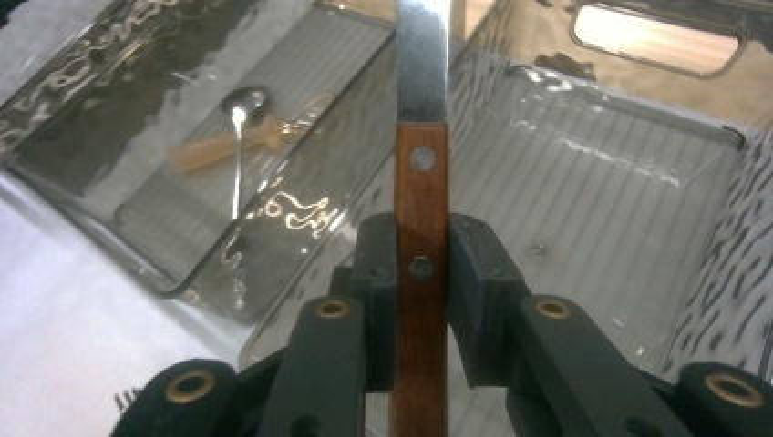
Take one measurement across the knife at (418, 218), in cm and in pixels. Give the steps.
True span: about 1.1 cm
Endpoints: (396, 218), (447, 218)
Span in the image = 447 - 396 = 51 px
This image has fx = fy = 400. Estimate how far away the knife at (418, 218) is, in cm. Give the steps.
Depth = focal length * true span / span in the image = 400 * 1.1 / 51 = 8.6 cm
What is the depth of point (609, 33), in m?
0.24
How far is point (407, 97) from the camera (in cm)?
9.0
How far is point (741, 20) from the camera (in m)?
0.20
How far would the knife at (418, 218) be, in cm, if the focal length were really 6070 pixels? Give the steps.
Depth = focal length * true span / span in the image = 6070 * 1.1 / 51 = 130.9 cm
